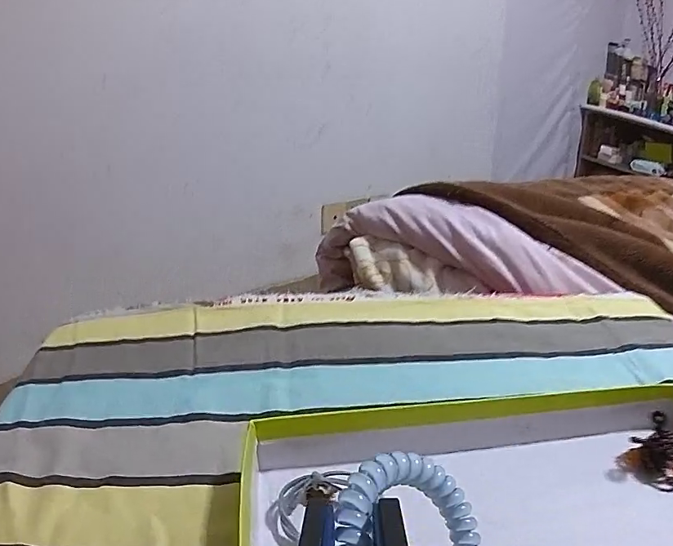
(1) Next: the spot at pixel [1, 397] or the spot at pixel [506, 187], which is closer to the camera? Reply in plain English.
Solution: It looks like the spot at pixel [506, 187] is nearer.
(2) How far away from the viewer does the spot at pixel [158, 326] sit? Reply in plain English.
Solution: Approximately 15.6 inches.
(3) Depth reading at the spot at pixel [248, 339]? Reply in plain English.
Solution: I'd estimate 14.8 inches.
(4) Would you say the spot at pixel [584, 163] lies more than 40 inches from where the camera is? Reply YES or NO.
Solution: YES
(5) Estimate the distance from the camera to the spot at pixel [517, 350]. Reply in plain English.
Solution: Roughly 14.4 inches.
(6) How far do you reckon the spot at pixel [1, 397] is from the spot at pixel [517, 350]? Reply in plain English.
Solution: Estimated: 48.4 inches.
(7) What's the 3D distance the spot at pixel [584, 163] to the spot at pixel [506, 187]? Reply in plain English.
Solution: I'd say 73.2 inches.
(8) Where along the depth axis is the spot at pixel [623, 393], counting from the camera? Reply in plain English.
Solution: About 10.6 inches from the camera.
